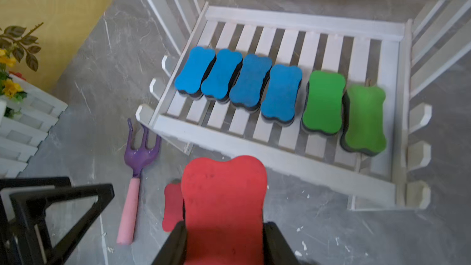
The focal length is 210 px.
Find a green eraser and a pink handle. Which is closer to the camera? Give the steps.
Green eraser: pixel (321, 120), depth ≈ 23.0 cm
Pink handle: pixel (129, 211), depth ≈ 37.0 cm
Depths: 23.0 < 37.0
Closer to the camera: green eraser
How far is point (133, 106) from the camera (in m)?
0.481
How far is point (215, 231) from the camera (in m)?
0.086
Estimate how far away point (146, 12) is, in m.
0.600
